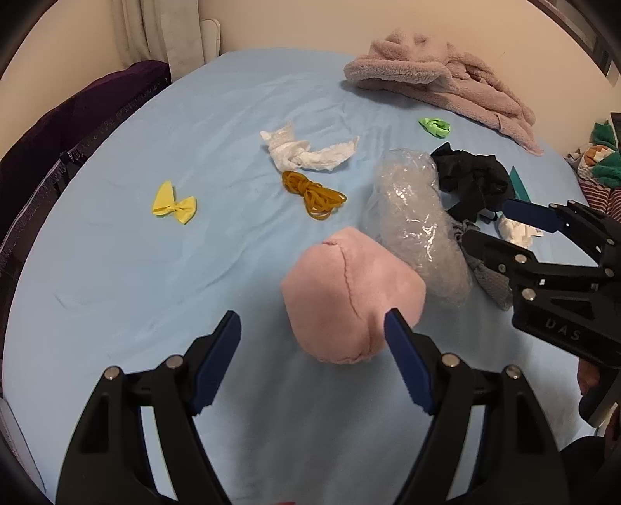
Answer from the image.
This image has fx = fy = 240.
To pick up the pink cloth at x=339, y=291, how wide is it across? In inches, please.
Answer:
4 in
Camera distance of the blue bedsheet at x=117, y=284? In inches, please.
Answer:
8 in
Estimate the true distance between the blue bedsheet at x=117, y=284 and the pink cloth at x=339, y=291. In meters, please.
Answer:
0.24 m
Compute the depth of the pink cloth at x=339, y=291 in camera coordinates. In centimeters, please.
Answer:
14 cm
